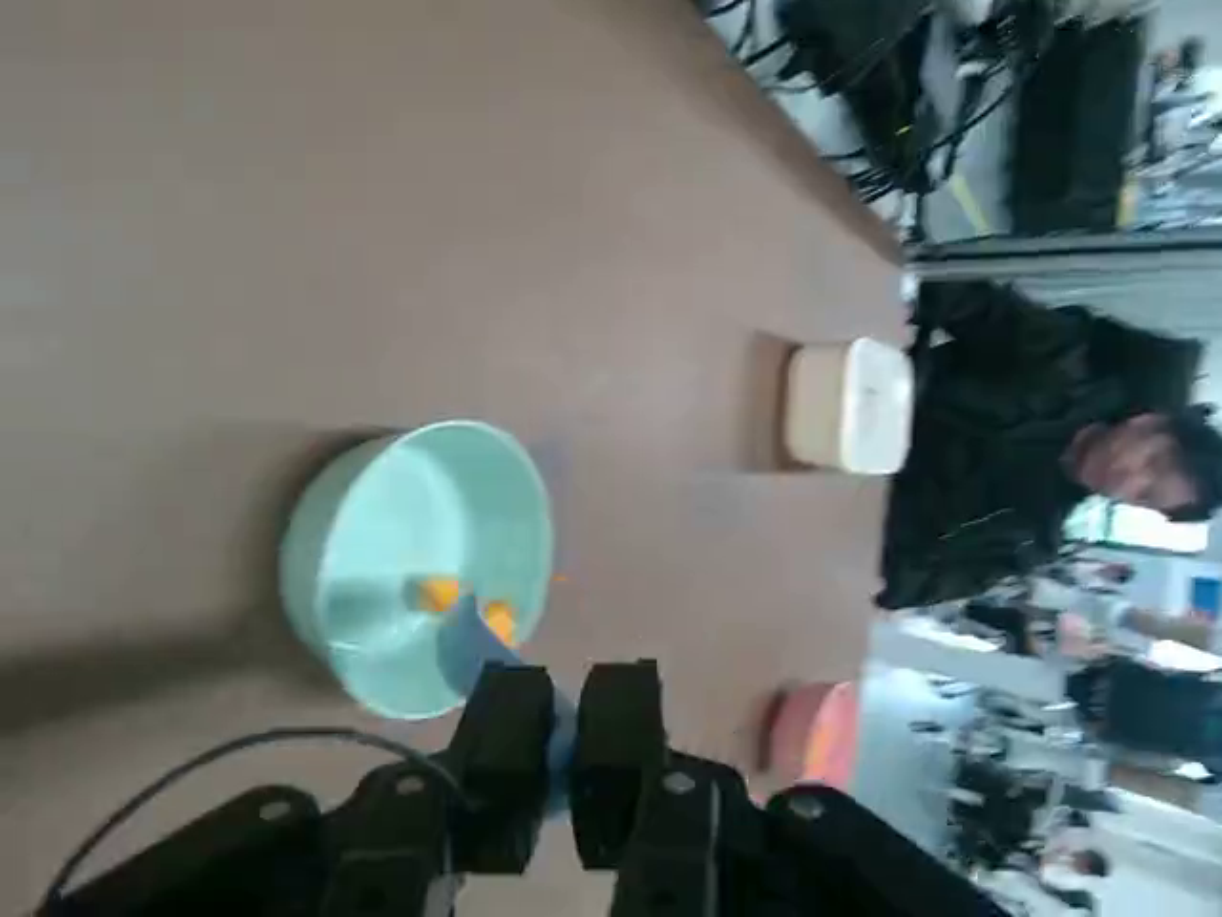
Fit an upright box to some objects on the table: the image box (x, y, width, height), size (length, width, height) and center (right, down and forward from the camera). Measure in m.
mint green bowl: [279, 420, 275, 300]; [0.115, 0.111, 0.045]; [-0.084, 0.042, 0.311] m

